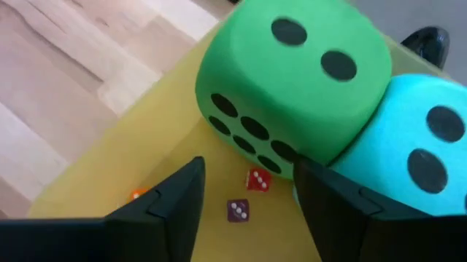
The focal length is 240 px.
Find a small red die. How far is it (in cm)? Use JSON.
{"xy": [257, 180], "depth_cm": 16.0}
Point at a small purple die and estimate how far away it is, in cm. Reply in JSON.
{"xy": [238, 211], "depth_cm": 15.6}
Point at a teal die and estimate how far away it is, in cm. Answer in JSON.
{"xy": [408, 145], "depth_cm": 9.6}
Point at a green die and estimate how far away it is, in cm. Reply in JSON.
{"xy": [292, 73], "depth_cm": 10.1}
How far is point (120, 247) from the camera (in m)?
0.040
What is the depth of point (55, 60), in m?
0.180
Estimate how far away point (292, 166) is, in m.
0.124
